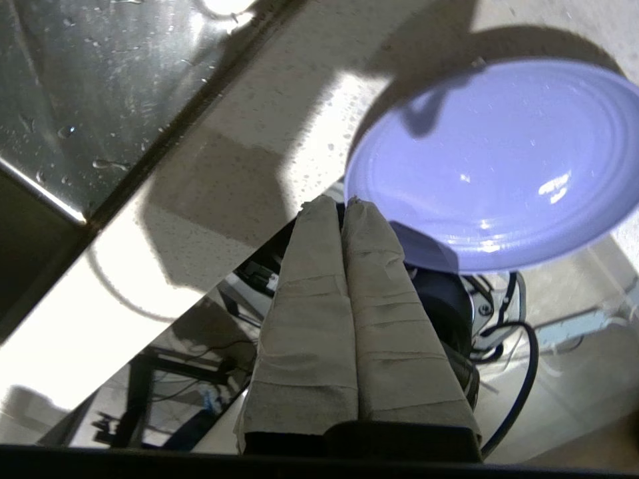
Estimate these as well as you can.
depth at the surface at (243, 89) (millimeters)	282
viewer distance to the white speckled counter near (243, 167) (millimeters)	309
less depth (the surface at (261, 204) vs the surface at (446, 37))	surface at (446, 37)
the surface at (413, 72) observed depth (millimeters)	276
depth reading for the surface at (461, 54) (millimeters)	269
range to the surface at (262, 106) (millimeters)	287
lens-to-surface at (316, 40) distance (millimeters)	267
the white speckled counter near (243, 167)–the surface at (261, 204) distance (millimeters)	32
